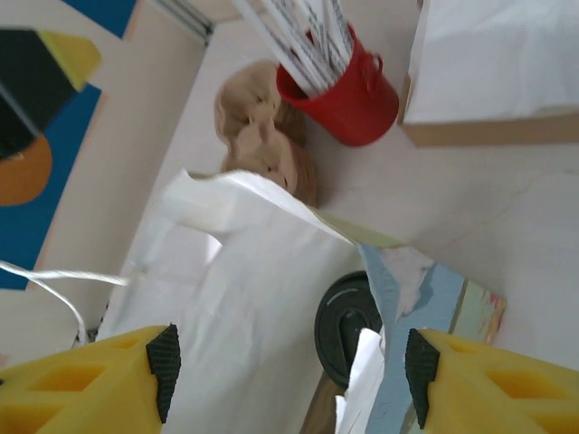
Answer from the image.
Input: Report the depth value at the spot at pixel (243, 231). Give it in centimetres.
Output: 23.5
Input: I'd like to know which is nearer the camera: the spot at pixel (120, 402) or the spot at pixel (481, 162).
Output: spot at pixel (120, 402)
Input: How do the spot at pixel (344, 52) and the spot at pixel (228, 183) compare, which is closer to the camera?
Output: spot at pixel (228, 183)
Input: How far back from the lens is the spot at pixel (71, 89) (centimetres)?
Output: 20.8
